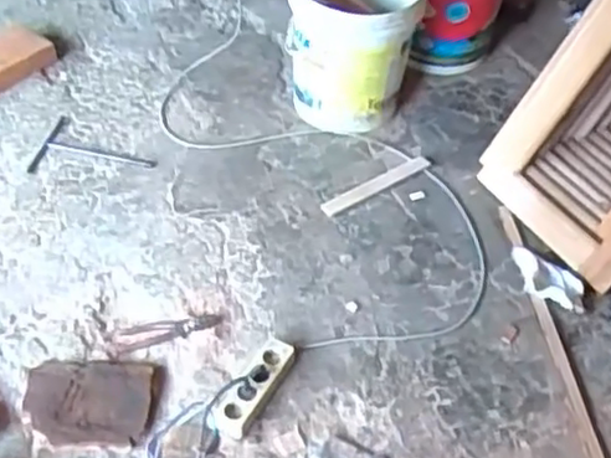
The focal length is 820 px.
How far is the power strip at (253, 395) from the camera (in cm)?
151.1
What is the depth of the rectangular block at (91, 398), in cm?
148.8
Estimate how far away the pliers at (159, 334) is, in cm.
163.6
